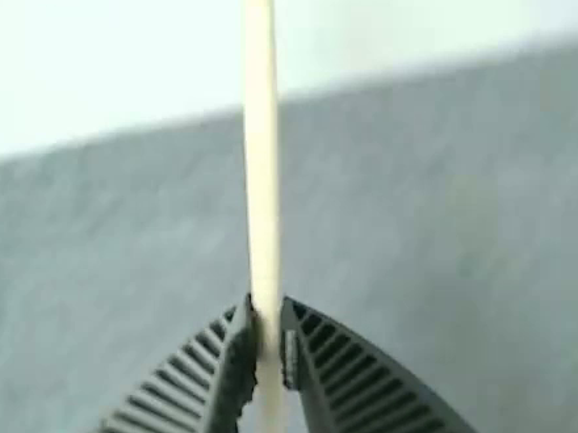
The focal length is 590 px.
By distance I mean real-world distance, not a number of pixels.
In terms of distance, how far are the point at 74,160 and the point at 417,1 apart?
280 millimetres

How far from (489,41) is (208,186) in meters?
0.244

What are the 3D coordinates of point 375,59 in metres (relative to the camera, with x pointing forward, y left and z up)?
(0.454, -0.066, 0.121)

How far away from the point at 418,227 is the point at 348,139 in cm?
9.0

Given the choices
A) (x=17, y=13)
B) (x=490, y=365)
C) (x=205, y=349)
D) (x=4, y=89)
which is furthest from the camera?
(x=4, y=89)

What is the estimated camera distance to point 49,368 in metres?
0.369

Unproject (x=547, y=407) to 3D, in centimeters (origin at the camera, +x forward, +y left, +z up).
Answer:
(32.2, -14.1, -10.4)

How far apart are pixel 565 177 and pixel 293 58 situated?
0.210 meters

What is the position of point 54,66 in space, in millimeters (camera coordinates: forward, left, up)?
(418, 162, 104)

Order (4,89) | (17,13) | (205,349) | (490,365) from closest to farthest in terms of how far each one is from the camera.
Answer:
(205,349), (490,365), (17,13), (4,89)

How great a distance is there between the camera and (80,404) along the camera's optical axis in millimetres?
353

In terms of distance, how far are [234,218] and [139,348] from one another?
0.105 m

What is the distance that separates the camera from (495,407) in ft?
1.066

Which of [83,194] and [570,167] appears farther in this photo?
[83,194]

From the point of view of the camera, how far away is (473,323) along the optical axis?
351mm

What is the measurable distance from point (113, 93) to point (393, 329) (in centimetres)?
26.4

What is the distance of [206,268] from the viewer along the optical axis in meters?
0.393

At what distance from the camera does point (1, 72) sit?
0.417 m

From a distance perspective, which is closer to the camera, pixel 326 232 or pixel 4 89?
pixel 326 232

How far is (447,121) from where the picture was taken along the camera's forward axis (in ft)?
1.422

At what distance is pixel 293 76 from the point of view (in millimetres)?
455

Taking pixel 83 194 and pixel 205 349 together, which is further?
pixel 83 194

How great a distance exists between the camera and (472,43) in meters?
0.456
